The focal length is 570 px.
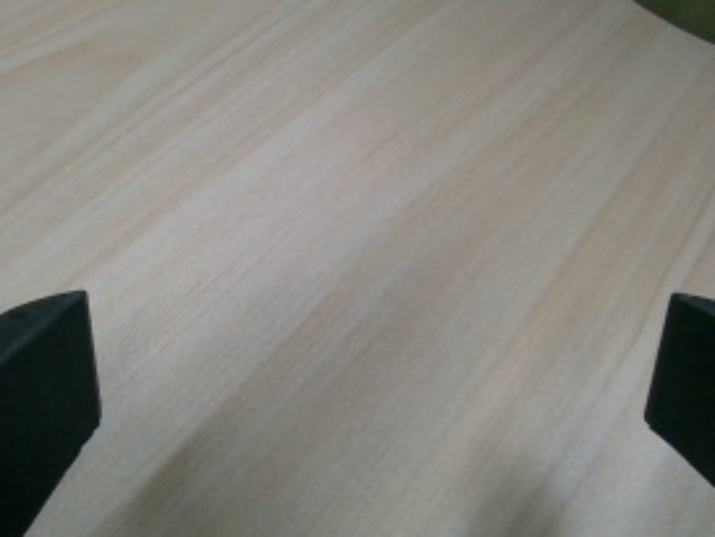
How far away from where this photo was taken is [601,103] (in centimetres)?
18.7

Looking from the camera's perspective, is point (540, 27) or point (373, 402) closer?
point (373, 402)

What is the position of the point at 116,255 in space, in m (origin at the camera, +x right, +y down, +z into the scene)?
(-0.060, -0.003, 0.138)

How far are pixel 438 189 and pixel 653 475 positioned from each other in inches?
3.39

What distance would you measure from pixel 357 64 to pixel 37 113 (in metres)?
0.098

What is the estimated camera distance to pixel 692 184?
0.568ft

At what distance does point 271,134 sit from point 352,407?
3.27 inches

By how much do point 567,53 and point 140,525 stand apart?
19.1 cm

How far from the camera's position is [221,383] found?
0.125m

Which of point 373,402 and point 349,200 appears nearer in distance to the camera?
point 373,402

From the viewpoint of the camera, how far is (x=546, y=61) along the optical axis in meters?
0.195

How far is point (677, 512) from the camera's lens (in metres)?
0.123

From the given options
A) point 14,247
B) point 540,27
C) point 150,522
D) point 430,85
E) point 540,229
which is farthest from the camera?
point 540,27

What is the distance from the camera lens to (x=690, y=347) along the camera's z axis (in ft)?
0.278

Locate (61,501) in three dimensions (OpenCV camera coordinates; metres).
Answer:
(-0.059, 0.046, 0.108)

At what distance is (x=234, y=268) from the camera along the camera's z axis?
0.141 m

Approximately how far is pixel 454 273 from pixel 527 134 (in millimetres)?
58

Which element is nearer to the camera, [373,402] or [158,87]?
[373,402]

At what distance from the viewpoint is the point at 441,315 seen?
0.141 metres

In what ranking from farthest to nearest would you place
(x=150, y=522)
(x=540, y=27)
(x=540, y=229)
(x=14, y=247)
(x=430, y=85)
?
(x=540, y=27), (x=430, y=85), (x=540, y=229), (x=14, y=247), (x=150, y=522)

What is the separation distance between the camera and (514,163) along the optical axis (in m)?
0.169

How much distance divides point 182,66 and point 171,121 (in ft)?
0.078

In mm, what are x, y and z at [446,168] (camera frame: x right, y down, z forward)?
(25, -29, 166)
